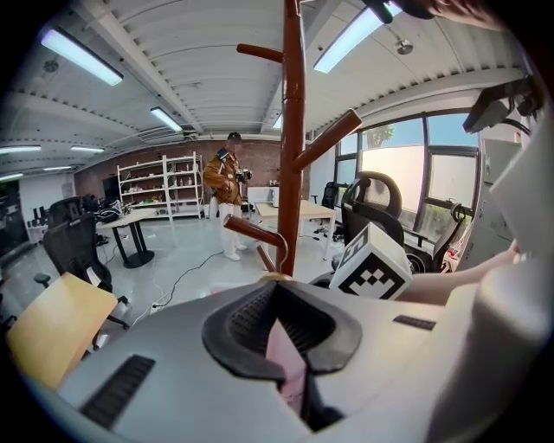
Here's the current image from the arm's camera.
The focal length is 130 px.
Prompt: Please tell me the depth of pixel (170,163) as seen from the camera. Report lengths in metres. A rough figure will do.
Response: 3.3 metres.

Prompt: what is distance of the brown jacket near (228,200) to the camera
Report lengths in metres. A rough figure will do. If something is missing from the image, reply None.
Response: 1.5 metres.

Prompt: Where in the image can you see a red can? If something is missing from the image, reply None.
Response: None

